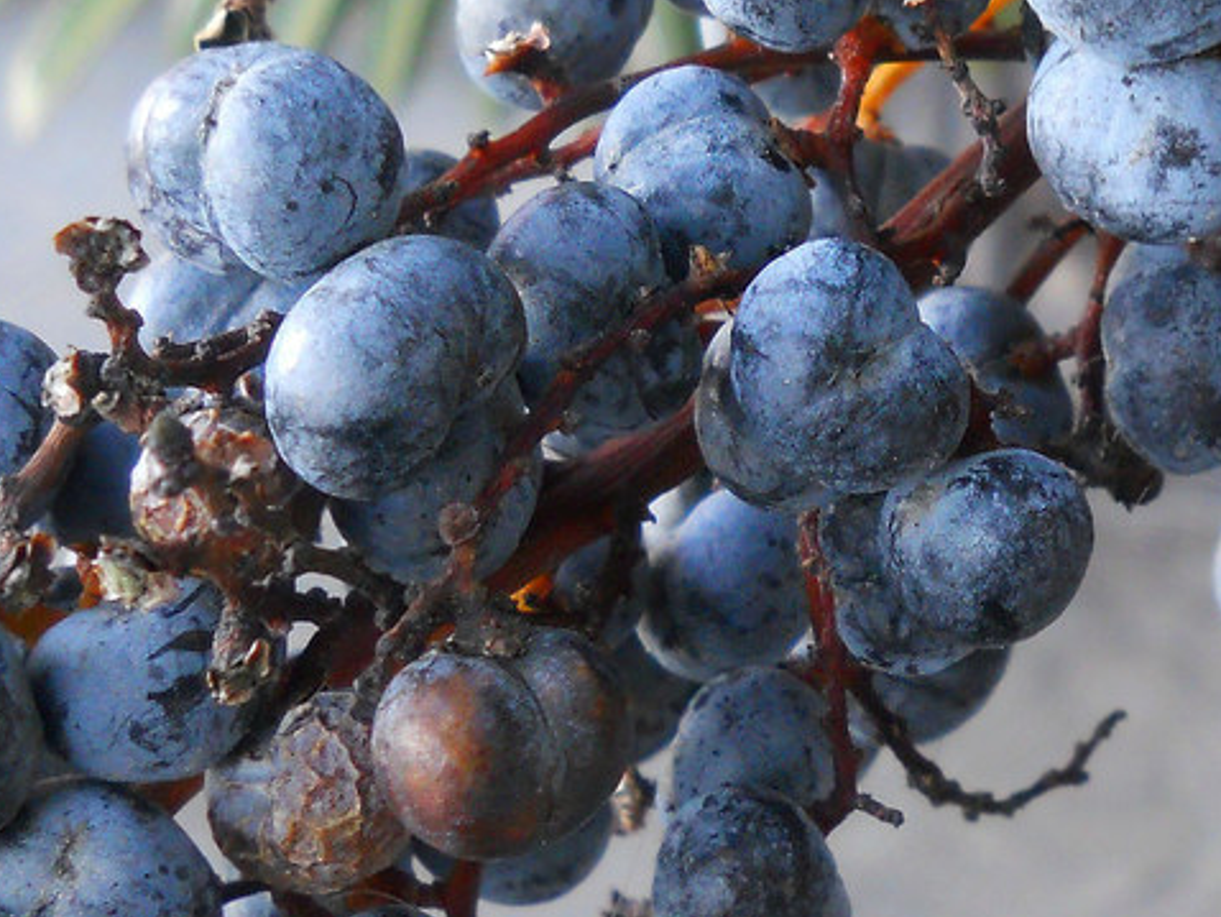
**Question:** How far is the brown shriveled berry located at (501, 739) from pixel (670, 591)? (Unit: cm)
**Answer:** In the real scene, the brown shriveled berry located at (501, 739) and pixel (670, 591) are separated by 3.2 cm, point to point.

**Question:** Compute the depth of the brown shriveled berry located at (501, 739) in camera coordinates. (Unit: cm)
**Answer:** From the viewpoint of this photo, the brown shriveled berry located at (501, 739) is 13.7 cm away.

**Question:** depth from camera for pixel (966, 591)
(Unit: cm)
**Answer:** Looking through the camera, pixel (966, 591) is about 15.1 cm away.

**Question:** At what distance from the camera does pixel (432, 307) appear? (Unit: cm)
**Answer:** Pixel (432, 307) lies at roughly 14.0 cm from the camera.

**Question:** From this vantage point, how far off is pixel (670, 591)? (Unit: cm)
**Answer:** The photo places pixel (670, 591) at a depth of 16.8 cm.

